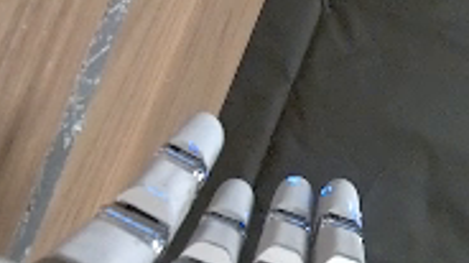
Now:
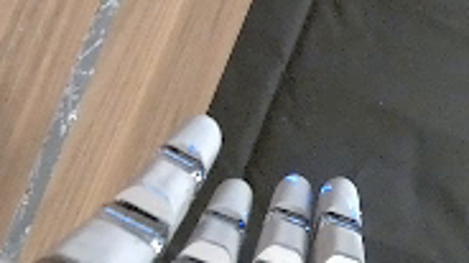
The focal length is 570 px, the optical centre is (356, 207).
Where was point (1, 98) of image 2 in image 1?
[1, 101]
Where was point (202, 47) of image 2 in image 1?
[208, 63]
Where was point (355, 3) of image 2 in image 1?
[362, 20]
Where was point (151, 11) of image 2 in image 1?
[159, 20]
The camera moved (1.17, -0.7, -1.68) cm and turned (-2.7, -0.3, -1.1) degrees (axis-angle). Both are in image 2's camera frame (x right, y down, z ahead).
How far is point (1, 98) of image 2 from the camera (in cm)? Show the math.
Same point in image 1: (1, 101)
Lens distortion: small, but non-square pixels can throw off triangulation
Estimated depth ≈ 19.7 cm
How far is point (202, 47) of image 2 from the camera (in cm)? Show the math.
Same point in image 1: (208, 63)
Lens distortion: small, but non-square pixels can throw off triangulation
Estimated depth ≈ 40.7 cm
